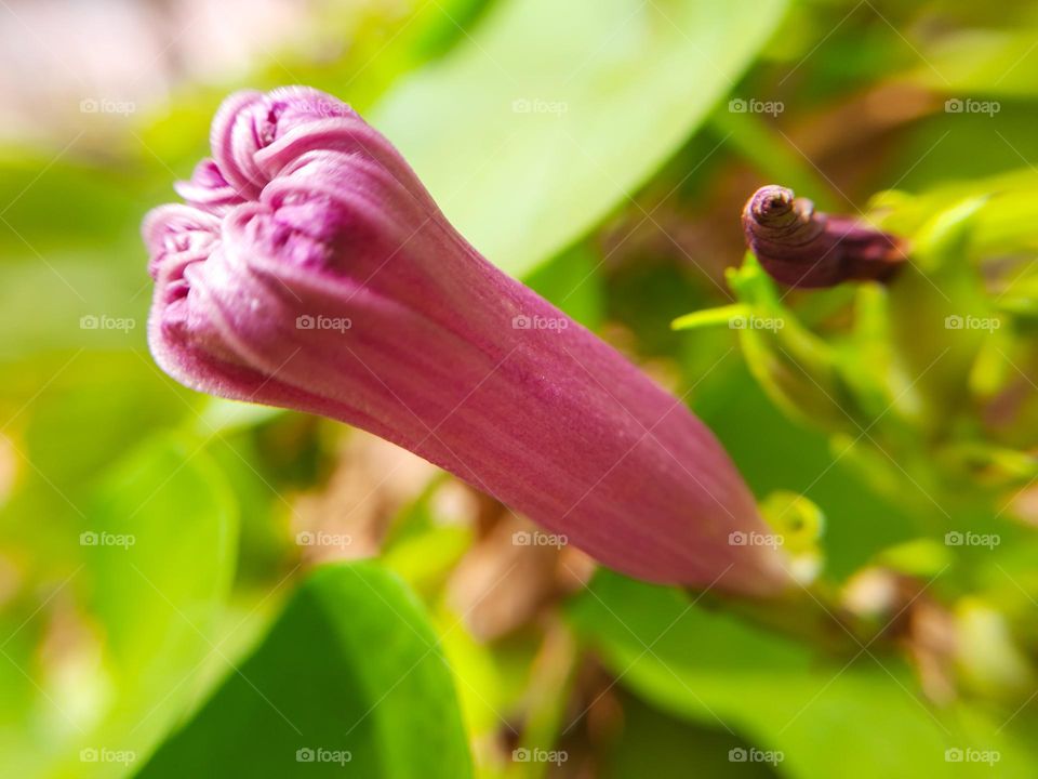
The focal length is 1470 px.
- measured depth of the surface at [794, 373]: 10.2 cm
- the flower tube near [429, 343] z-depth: 8.4 cm
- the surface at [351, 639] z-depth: 10.5 cm
